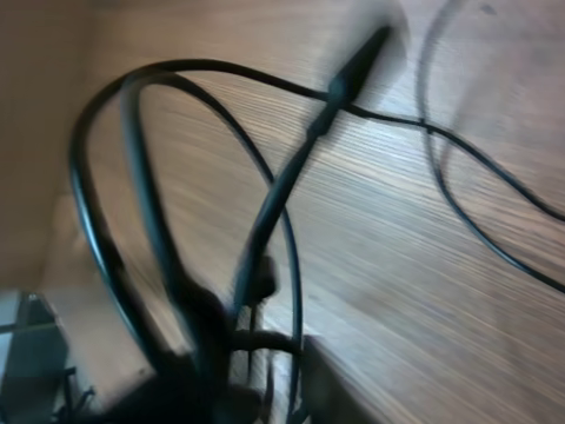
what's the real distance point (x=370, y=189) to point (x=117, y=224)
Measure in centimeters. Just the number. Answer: 37.3
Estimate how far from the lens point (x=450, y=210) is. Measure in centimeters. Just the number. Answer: 23.3
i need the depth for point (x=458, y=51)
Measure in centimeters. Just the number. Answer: 23.5
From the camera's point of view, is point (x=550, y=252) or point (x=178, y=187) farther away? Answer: point (x=178, y=187)
